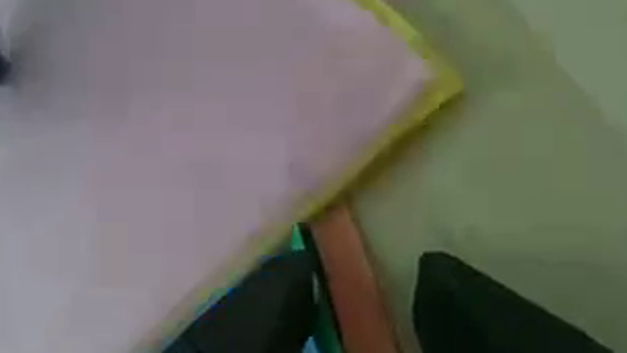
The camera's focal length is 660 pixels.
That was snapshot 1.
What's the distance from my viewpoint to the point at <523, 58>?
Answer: 11.4 cm
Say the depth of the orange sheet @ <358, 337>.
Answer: 10.8 cm
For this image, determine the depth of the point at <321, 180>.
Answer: 11.9 cm
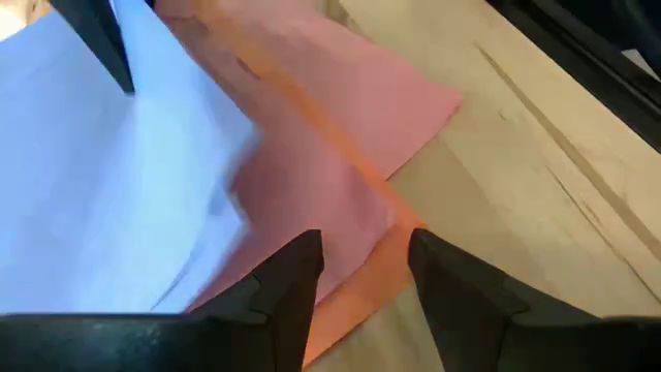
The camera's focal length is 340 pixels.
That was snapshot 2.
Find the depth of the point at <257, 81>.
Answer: 15.3 cm
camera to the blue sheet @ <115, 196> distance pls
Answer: 14.3 cm
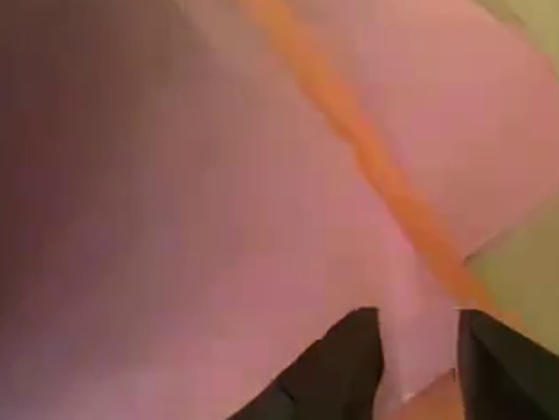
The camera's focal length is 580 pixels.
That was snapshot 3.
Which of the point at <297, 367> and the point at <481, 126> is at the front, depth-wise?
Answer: the point at <297, 367>
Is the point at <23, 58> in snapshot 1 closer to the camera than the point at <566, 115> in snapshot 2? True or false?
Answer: false
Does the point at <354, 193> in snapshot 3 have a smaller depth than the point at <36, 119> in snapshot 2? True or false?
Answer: true
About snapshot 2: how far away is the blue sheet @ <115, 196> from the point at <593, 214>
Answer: 18.0 cm
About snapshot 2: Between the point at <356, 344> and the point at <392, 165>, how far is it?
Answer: 6.2 cm
